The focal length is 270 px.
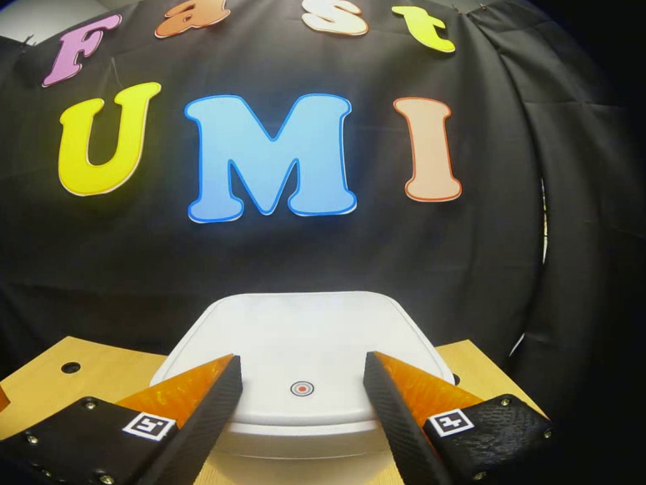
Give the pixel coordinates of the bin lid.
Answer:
[302,337]

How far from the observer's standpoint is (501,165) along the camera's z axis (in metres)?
0.598

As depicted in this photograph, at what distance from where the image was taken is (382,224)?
0.569 m

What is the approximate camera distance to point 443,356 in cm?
58.3

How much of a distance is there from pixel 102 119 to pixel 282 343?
68.0cm

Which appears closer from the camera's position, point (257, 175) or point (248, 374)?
point (248, 374)

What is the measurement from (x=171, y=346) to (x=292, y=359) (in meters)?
0.521

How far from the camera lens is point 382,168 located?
0.553 metres

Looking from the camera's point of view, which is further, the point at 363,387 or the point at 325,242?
the point at 325,242

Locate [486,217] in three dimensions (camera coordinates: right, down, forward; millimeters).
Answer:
(438, -76, 610)

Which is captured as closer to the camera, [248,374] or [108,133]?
[248,374]

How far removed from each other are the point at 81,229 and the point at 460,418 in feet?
2.402

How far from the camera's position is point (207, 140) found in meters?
0.471

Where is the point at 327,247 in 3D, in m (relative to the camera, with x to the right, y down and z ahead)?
(0.009, 0.012, 0.553)

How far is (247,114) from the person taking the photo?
0.480 meters

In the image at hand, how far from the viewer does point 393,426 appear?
8.2cm

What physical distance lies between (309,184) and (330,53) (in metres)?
0.400

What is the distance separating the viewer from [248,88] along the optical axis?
0.475 m
